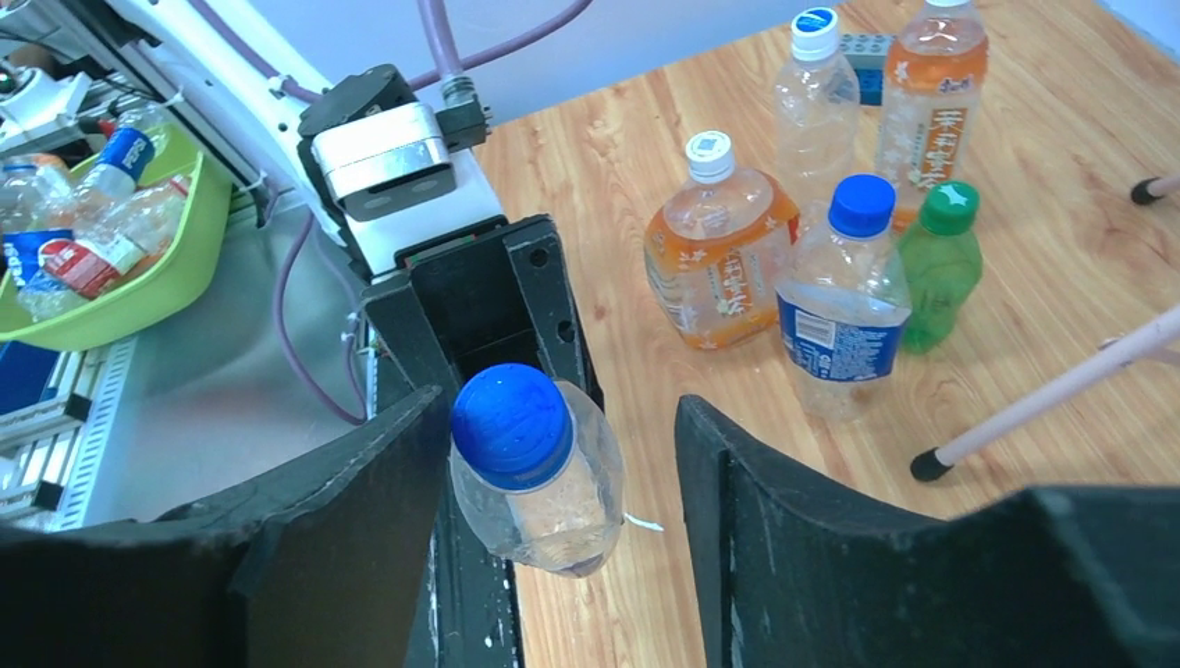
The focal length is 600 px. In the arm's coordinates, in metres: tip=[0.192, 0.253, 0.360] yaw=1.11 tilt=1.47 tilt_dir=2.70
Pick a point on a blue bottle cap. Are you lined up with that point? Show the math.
Blue bottle cap: pixel (509, 422)
Where the gripper would land, going straight down: (564, 409)
Error right in the picture ≈ -0.013 m
Error up in the picture ≈ -0.004 m
Picture right, in the arm's axes = (cos(yaw), sin(yaw)) = (cos(1.11), sin(1.11)) = (0.445, 0.896)
Picture up, in the arm's axes = (-sin(yaw), cos(yaw)) = (-0.896, 0.445)
Move = error right · picture right + error up · picture up = -0.013 · (0.445, 0.896) + (-0.004) · (-0.896, 0.445) = (-0.002, -0.013) m
Goal = tip + move = (0.192, 0.253) + (-0.002, -0.013) = (0.190, 0.240) m
Distance to move = √((-0.002)² + (-0.013)²) = 0.013 m
Lined up (within 0.02 m)? 0.013 < 0.02, so yes
